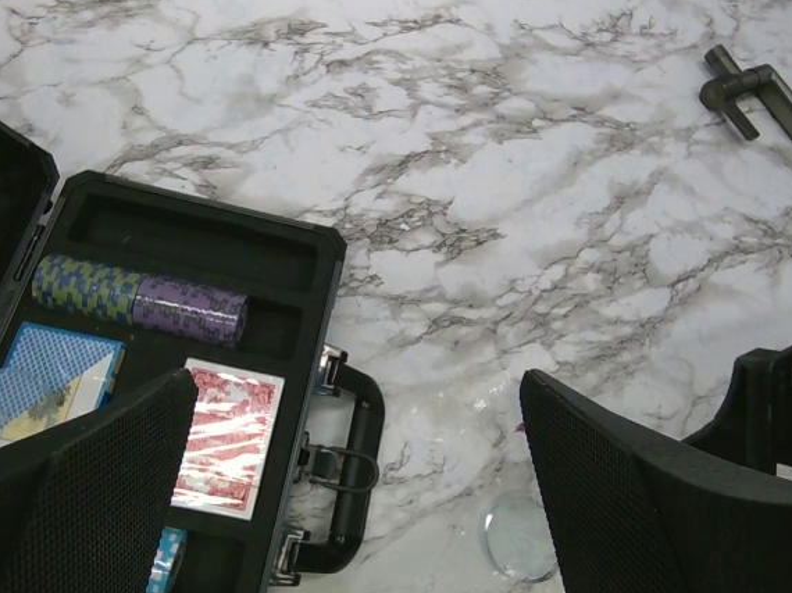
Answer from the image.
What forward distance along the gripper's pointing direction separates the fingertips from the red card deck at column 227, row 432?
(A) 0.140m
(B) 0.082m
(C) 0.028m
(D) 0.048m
B
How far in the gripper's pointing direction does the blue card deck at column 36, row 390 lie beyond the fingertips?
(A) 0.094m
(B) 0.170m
A
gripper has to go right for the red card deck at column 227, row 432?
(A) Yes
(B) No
B
